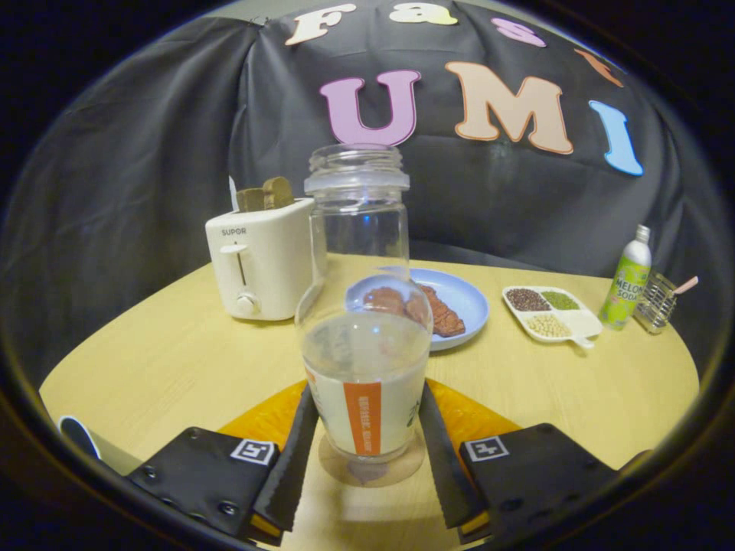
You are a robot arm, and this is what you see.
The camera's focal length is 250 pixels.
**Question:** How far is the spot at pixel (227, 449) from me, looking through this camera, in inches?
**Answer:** About 2.2 inches.

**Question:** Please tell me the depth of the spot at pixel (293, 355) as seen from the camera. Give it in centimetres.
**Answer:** The spot at pixel (293, 355) sits about 28.1 centimetres away.

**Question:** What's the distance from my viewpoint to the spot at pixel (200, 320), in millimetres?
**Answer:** Roughly 350 millimetres.

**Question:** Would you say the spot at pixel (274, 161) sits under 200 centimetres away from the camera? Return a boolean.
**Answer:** True

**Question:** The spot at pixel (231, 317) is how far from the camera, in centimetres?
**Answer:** 35.7 centimetres from the camera.

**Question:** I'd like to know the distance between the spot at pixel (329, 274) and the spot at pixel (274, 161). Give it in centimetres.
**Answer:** About 85.5 centimetres.

